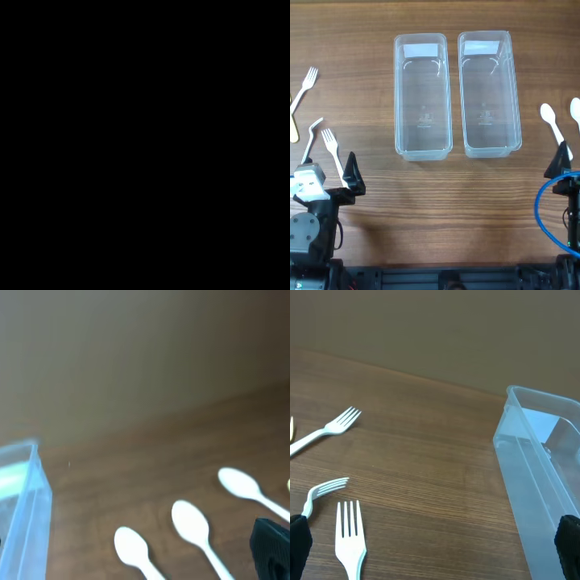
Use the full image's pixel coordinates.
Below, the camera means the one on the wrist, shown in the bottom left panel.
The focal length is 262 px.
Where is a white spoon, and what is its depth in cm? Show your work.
Pixel: (134, 548)
Edge pixels: (124, 563), (148, 550)
Size in the image = √((148 − 124)² + (563 − 550)²) = 27 px
Physical size ≈ 3.1 cm
Depth = focal length × physical size / size in the image = 262 × 3.1 / 27 = 30.1 cm
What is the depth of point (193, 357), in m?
0.60
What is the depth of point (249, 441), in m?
0.46
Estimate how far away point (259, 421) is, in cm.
51.1
